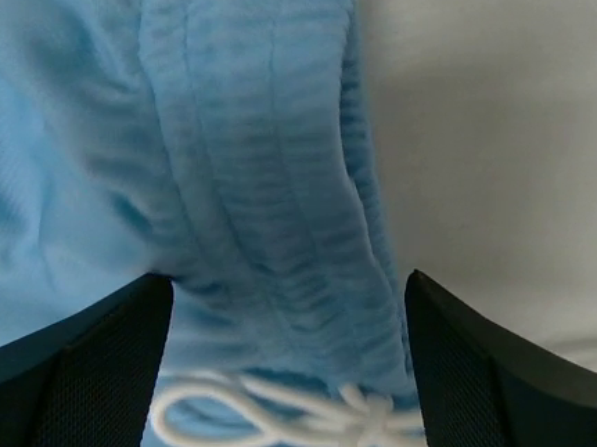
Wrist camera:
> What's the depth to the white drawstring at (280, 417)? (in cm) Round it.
18 centimeters.
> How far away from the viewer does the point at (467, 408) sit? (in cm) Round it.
9 centimeters.
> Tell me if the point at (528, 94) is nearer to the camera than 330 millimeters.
Yes.
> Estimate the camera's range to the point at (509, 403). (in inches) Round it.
3 inches.
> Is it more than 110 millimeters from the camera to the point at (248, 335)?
Yes.
